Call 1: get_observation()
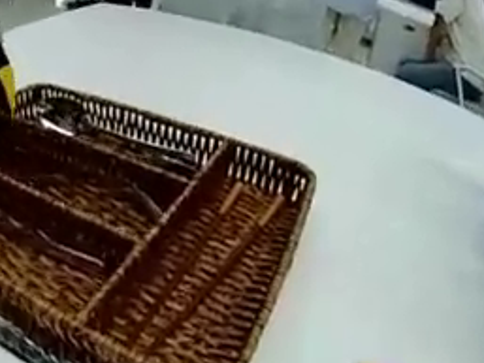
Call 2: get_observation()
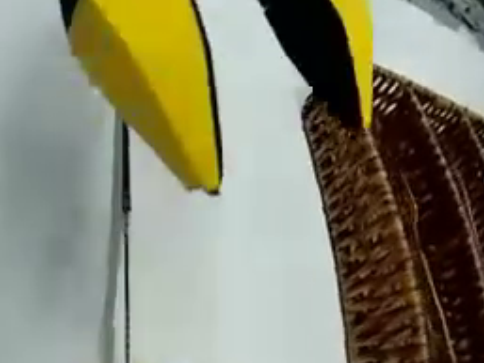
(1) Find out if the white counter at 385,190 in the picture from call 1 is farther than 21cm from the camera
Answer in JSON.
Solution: {"value": true}
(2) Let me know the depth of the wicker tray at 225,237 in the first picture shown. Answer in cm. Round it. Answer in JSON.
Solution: {"value_cm": 35}
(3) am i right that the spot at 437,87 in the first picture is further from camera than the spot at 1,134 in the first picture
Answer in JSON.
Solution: {"value": true}
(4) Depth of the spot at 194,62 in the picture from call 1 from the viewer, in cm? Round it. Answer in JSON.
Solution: {"value_cm": 70}
